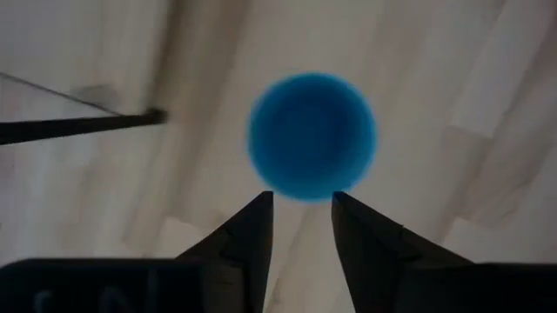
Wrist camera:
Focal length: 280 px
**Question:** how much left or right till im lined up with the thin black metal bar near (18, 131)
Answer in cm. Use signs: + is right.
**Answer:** -13.6

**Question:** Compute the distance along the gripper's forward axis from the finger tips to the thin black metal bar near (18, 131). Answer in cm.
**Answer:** 3.4

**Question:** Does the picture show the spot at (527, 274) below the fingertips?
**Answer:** yes

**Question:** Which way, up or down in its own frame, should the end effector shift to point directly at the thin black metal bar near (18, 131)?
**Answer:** up

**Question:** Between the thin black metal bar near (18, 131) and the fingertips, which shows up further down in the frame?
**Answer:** the fingertips

